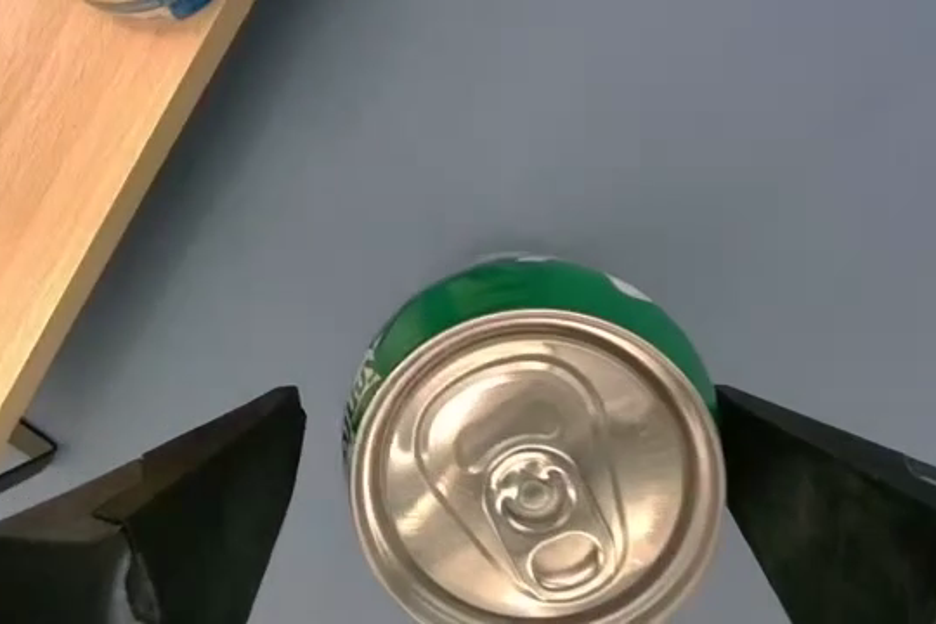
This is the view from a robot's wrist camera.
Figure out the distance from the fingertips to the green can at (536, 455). 2.4 centimetres
